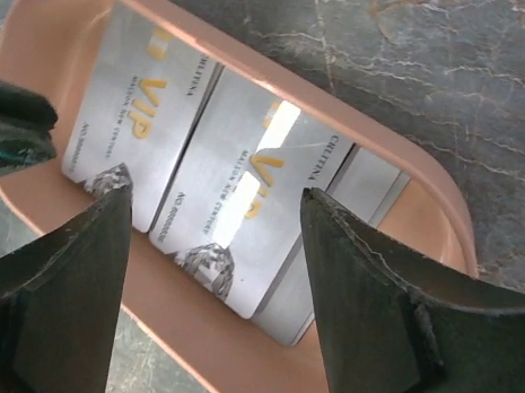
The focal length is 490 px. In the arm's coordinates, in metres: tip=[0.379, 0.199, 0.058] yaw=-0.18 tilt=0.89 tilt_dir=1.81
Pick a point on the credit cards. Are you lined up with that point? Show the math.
Credit cards: pixel (218, 175)
Where the gripper would land if it went straight down: (258, 180)
Gap right in the picture ~ -0.016 m
Gap up in the picture ~ 0.000 m
Picture right, in the arm's axes = (cos(yaw), sin(yaw)) = (cos(-0.18), sin(-0.18)) = (0.984, -0.179)
Picture up, in the arm's axes = (-sin(yaw), cos(yaw)) = (0.179, 0.984)
Move = gap right * picture right + gap up * picture up = -0.016 * (0.984, -0.179) + 0.000 * (0.179, 0.984) = (-0.016, 0.003) m
Target = tip + move = (0.379, 0.199) + (-0.016, 0.003) = (0.363, 0.202) m
Distance to move = sqrt((-0.016)**2 + 0.003**2) = 0.016 m
Lined up (within 0.02 m)? 0.016 < 0.02, so yes
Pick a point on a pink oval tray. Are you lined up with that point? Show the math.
Pink oval tray: pixel (49, 28)
Where the gripper would land if it went straight down: (258, 180)
Gap right in the picture ~ -0.088 m
Gap up in the picture ~ 0.058 m
Picture right, in the arm's axes = (cos(yaw), sin(yaw)) = (cos(-0.18), sin(-0.18)) = (0.984, -0.179)
Picture up, in the arm's axes = (-sin(yaw), cos(yaw)) = (0.179, 0.984)
Move = gap right * picture right + gap up * picture up = -0.088 * (0.984, -0.179) + 0.058 * (0.179, 0.984) = (-0.076, 0.073) m
Target = tip + move = (0.379, 0.199) + (-0.076, 0.073) = (0.303, 0.272) m
Distance to move = sqrt((-0.076)**2 + 0.073**2) = 0.105 m
Lined up (within 0.02 m)? 0.105 >= 0.02, so no
